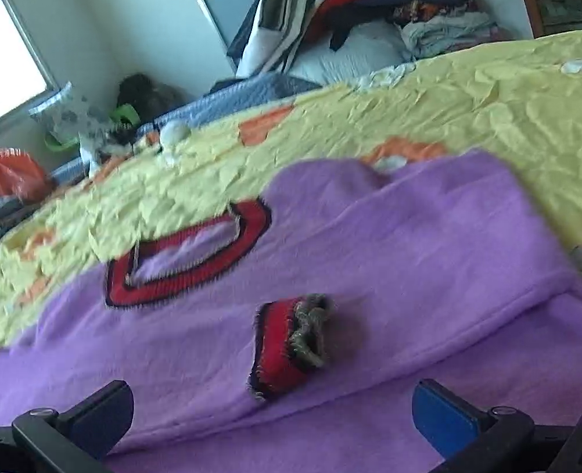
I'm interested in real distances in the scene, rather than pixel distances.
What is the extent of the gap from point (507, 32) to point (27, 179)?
2.147 meters

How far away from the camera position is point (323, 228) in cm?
28.2

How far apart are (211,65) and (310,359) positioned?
108.25 inches

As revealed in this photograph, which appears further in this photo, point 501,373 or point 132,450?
point 132,450

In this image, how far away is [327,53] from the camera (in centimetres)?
176.0

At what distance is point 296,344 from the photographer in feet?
0.571

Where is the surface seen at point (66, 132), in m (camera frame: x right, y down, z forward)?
(-1.289, -0.637, 2.235)

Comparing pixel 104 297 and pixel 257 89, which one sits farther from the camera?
pixel 257 89

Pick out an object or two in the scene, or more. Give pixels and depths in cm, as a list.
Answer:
- purple sweater (395, 254): 22.9 cm
- bed (569, 90): 31.6 cm
- red neckline (192, 259): 32.5 cm

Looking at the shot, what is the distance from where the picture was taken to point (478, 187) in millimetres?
236

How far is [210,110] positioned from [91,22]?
2.505 meters

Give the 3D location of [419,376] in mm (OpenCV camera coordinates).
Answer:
(51, 55, 160)

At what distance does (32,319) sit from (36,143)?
2.322m

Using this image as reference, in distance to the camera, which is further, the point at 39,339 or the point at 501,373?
the point at 39,339

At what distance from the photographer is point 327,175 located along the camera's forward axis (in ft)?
1.004

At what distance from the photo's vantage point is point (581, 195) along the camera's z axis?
0.207 metres

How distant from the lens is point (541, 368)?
135mm

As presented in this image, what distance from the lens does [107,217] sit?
56.3 cm
